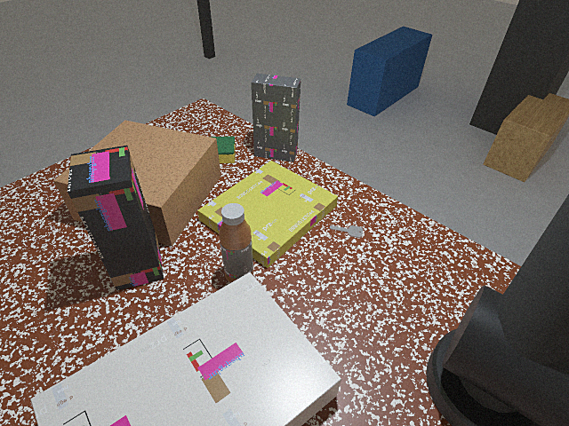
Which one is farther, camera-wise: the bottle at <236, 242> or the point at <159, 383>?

The bottle at <236, 242> is further away.

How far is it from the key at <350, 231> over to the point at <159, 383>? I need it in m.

Roughly 0.386 m in a straight line.

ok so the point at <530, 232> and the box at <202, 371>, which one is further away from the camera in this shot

Probably the point at <530, 232>.

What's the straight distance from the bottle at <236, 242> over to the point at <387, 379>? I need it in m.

About 0.265 m.

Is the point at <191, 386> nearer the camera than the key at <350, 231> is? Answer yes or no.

yes

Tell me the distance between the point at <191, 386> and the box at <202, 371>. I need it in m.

Close to 0.019 m.

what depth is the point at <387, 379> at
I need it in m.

0.494 m or so.

